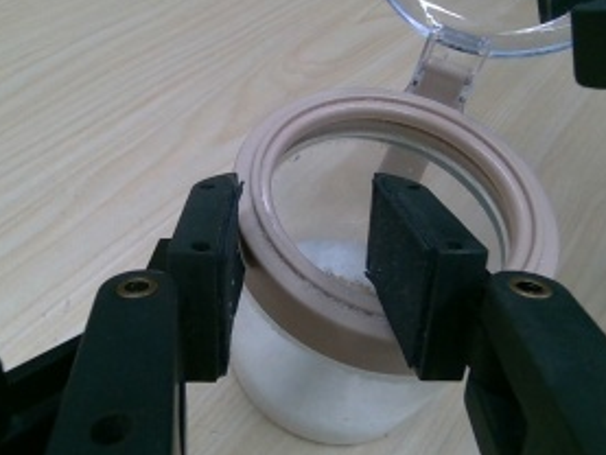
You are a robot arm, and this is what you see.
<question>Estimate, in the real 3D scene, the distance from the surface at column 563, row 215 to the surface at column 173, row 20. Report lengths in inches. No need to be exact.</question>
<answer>10</answer>
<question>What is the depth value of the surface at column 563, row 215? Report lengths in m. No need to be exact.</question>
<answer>0.25</answer>
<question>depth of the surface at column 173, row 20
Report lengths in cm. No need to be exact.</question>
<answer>31</answer>
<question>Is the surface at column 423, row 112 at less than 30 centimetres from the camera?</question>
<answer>yes</answer>
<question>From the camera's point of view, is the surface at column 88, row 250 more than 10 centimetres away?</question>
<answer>yes</answer>
